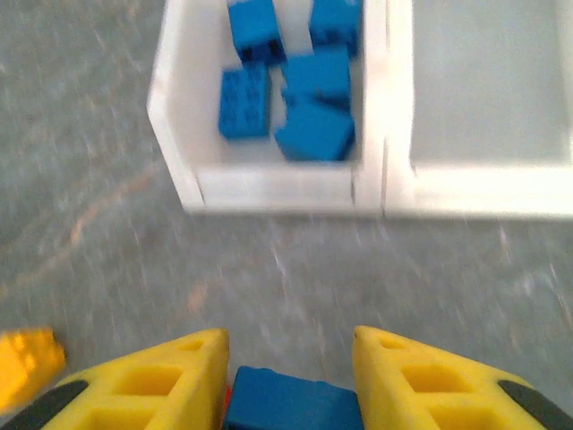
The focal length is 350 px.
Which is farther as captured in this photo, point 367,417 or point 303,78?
point 303,78

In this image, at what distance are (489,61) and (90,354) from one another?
0.335 metres

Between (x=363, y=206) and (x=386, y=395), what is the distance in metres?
0.136

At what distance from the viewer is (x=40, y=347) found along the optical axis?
0.231 meters

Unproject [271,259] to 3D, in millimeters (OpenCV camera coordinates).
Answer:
(-12, 31, 231)

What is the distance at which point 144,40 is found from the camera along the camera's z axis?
296 mm

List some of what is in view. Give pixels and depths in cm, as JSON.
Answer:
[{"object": "blue brick", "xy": [291, 405], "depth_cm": 8.8}, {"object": "tray", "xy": [269, 190], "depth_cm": 20.1}]

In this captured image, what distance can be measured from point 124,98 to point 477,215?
10.94 inches

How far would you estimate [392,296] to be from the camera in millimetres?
211

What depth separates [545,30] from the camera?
0.226 metres

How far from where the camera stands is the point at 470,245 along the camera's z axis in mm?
208

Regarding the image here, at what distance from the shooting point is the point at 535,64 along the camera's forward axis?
0.729 ft

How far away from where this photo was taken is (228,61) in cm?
25.2

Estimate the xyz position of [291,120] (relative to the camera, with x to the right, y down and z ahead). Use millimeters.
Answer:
(1, -56, 214)

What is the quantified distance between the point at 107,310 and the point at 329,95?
211mm

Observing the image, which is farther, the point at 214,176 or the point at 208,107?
the point at 208,107

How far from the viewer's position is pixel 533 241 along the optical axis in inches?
7.95
